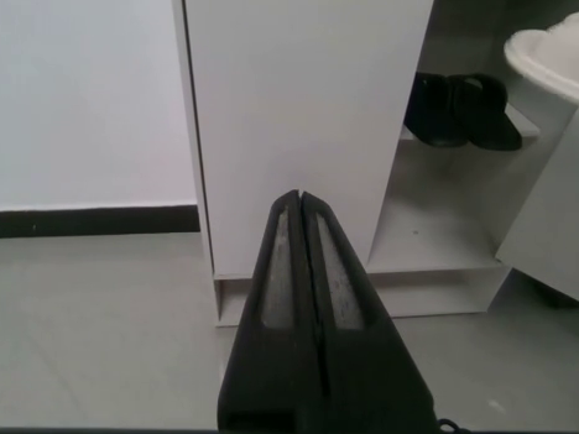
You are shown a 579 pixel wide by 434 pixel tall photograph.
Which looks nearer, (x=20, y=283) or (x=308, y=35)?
(x=308, y=35)

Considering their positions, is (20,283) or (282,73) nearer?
(282,73)

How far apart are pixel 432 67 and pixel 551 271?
0.376m

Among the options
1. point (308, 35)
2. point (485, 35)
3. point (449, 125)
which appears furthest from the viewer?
point (485, 35)

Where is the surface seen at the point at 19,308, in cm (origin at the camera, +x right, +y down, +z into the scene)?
(-49.5, 16.8, 70.4)

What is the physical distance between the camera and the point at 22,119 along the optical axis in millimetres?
668

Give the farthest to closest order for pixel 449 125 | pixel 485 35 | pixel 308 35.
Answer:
pixel 485 35
pixel 449 125
pixel 308 35

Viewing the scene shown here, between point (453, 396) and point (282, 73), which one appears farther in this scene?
point (453, 396)

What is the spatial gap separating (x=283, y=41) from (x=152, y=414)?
0.543 metres

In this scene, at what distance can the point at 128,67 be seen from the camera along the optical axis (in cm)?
63.4

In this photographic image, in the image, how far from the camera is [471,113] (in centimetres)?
57.7

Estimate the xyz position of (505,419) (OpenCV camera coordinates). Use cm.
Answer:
(32.5, 30.7, 61.8)

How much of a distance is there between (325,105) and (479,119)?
0.847ft

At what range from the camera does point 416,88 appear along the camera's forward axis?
60.5 centimetres

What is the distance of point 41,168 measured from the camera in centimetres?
73.3

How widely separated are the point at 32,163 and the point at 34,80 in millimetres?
167

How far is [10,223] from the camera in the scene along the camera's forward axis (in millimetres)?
791

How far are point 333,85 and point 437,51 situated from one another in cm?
36.0

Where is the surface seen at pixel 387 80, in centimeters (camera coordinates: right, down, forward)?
(10.2, -14.3, 43.0)

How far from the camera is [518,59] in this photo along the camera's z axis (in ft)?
1.073

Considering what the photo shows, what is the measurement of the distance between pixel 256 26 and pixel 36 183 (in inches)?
23.87

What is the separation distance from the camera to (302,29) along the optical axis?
0.380 meters

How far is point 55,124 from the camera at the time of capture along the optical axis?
2.232 feet
